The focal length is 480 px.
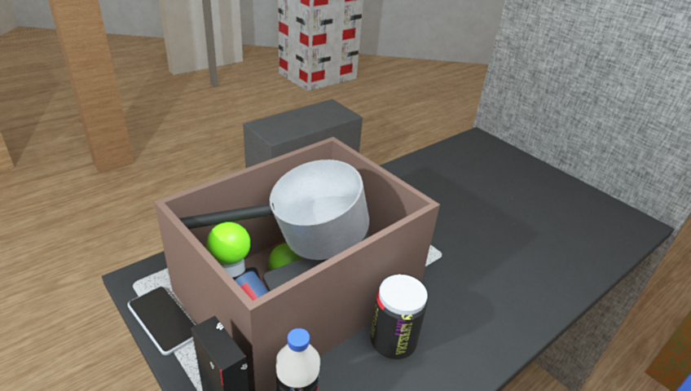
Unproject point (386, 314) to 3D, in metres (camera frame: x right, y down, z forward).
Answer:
(0.068, 0.198, 0.800)

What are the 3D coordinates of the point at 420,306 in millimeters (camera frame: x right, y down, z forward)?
(122, 182, 791)

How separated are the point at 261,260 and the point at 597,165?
960mm

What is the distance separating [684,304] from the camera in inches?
81.24

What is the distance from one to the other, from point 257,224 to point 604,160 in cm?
96.0

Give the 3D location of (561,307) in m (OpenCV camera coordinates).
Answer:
(0.444, 0.230, 0.990)

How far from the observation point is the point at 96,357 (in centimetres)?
165.8

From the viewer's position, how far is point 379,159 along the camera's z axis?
2.844 m

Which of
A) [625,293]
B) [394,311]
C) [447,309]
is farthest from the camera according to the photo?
[625,293]

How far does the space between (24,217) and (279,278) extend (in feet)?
6.227

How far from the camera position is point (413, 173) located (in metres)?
1.362

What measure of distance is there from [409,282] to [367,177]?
25.3 cm

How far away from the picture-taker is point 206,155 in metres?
2.745

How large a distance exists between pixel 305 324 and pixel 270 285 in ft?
0.422

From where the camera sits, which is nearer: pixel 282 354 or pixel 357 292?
pixel 282 354

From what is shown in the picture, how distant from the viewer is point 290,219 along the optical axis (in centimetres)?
95.6

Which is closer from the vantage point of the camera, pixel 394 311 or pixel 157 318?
pixel 394 311

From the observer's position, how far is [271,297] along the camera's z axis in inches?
26.32

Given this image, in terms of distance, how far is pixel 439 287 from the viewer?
1010mm

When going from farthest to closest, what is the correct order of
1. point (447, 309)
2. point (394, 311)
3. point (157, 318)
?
point (447, 309) → point (157, 318) → point (394, 311)

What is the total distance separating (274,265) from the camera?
0.948 m

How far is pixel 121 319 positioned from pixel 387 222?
1.285 metres
